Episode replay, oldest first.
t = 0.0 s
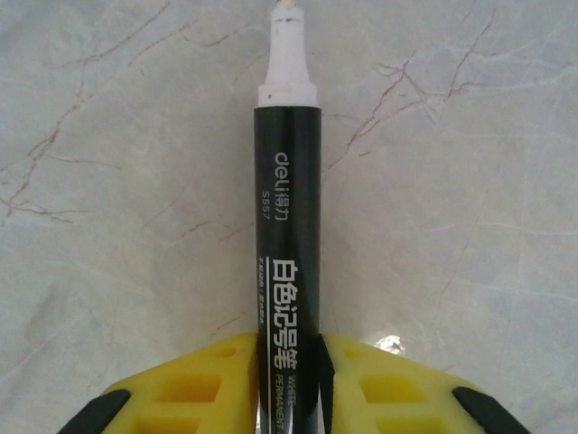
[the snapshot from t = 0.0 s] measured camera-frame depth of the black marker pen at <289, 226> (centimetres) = 7
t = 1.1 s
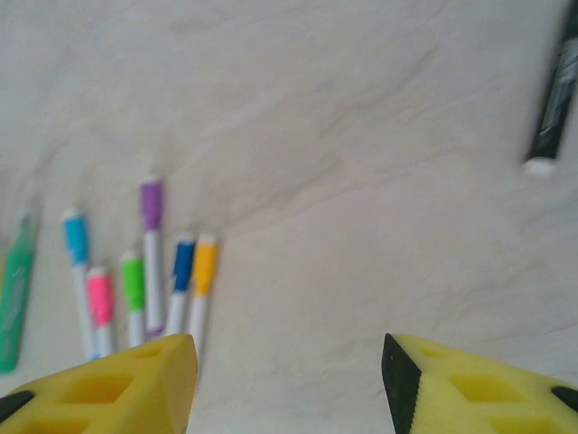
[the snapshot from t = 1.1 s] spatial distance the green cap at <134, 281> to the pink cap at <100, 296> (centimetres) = 3
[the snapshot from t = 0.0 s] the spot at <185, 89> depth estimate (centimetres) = 8
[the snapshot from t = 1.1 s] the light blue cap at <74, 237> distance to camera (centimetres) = 26
